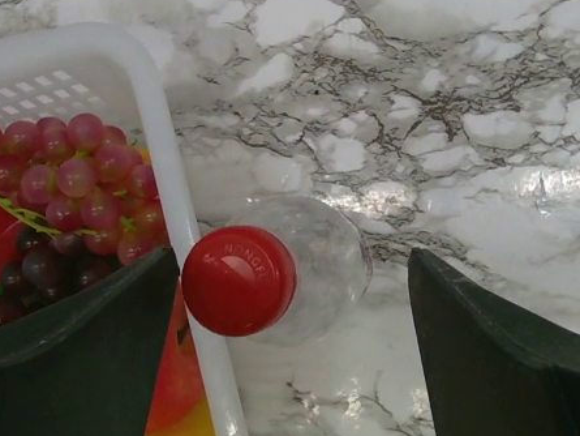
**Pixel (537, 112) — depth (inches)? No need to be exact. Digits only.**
11

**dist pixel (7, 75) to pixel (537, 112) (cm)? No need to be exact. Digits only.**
28

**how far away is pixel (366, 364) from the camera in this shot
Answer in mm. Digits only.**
309

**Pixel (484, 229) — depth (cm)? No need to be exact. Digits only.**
30

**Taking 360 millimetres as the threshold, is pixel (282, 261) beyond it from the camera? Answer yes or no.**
No

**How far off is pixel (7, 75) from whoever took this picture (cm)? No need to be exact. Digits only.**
25

